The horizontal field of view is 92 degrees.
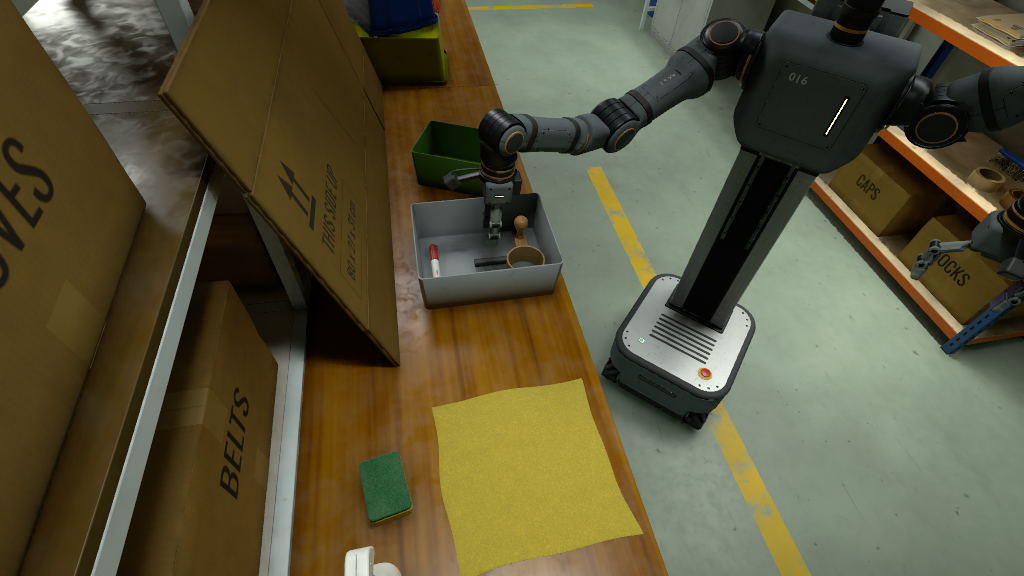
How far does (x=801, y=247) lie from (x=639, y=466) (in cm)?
149.2

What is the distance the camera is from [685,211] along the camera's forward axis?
8.557 ft

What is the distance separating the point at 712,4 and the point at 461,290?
316.7 cm

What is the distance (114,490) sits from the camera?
0.366 meters

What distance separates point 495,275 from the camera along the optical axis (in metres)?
0.986

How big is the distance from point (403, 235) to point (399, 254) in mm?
62

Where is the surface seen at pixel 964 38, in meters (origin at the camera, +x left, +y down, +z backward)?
(-1.705, -0.940, -1.885)

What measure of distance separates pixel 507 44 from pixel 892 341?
3.115 metres

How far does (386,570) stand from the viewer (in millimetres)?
609

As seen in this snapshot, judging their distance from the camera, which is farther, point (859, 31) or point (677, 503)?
point (677, 503)

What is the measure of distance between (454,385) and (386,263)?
1.013ft

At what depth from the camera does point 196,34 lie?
0.581 metres

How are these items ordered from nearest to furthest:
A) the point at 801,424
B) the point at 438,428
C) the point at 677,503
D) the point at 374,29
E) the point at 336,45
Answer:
the point at 438,428
the point at 336,45
the point at 374,29
the point at 677,503
the point at 801,424

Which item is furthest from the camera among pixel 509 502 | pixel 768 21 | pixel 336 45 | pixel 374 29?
pixel 768 21

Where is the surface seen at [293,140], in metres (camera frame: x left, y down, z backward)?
(0.335, -0.226, -0.766)

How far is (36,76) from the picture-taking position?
40.0cm

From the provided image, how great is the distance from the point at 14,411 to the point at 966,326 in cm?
271.6

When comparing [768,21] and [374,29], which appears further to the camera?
[768,21]

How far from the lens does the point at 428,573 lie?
0.725 metres

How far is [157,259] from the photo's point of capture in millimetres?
495

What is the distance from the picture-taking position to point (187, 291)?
51.2 cm

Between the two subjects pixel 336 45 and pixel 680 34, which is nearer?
pixel 336 45

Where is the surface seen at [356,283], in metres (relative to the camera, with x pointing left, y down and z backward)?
(0.263, -0.008, -0.845)
